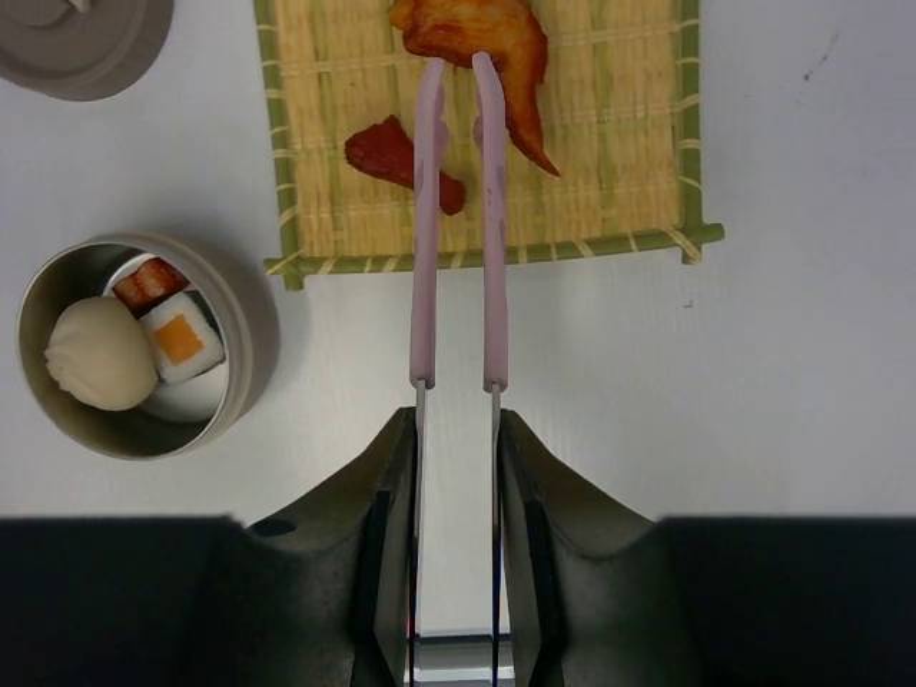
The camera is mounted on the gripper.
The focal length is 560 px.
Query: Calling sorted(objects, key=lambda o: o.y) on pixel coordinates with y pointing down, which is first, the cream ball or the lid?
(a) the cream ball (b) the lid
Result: (b) the lid
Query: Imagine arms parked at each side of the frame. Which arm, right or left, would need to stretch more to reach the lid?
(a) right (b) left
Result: (a) right
